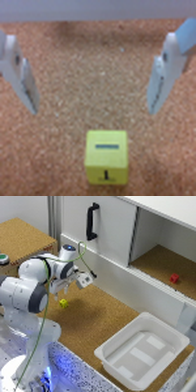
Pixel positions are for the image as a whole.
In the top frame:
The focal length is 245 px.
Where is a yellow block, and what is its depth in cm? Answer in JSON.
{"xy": [108, 157], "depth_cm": 19.8}
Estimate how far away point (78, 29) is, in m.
0.38
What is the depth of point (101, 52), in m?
0.34
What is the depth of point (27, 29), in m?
0.39
